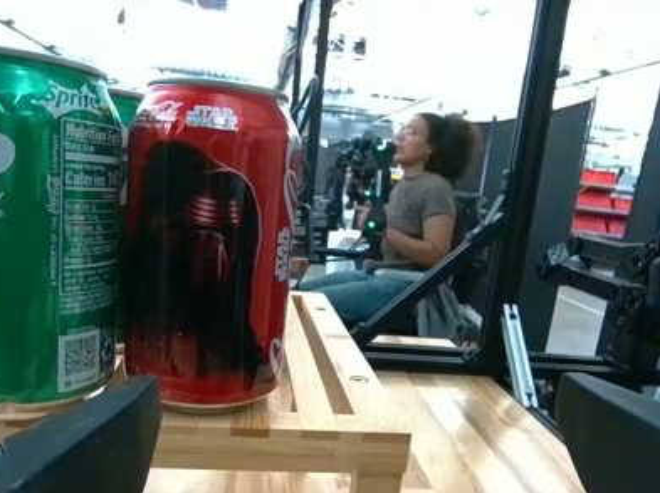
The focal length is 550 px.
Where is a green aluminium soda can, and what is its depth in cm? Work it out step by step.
Location: (17, 126)
Endpoints: (18, 51), (18, 418)
Size in the image = 418 - 51 = 367 px
True size: about 12.0 cm
Depth = focal length * true size / size in the image = 550 * 12.0 / 367 = 18.0 cm
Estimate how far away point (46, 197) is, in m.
0.173
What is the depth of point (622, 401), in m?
0.090
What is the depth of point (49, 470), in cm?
7.0
